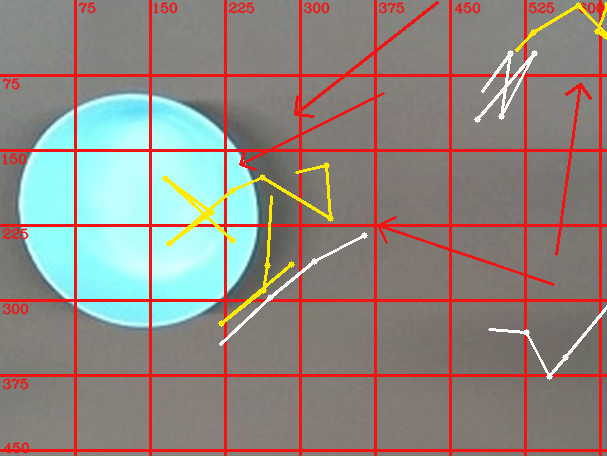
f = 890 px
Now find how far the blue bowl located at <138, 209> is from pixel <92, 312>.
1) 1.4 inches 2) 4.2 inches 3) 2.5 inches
3) 2.5 inches
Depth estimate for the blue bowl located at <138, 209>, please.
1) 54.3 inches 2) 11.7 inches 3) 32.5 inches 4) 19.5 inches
4) 19.5 inches
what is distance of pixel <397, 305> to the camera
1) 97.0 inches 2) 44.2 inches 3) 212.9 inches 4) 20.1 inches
4) 20.1 inches
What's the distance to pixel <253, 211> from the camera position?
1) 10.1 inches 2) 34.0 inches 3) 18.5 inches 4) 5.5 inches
3) 18.5 inches
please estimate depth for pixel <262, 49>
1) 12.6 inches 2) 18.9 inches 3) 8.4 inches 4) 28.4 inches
2) 18.9 inches
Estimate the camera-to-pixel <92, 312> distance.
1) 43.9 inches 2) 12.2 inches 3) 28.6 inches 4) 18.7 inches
4) 18.7 inches
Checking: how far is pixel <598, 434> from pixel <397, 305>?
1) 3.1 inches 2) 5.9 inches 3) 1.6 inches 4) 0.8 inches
2) 5.9 inches
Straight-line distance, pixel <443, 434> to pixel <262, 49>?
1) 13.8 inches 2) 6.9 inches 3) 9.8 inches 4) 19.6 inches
3) 9.8 inches
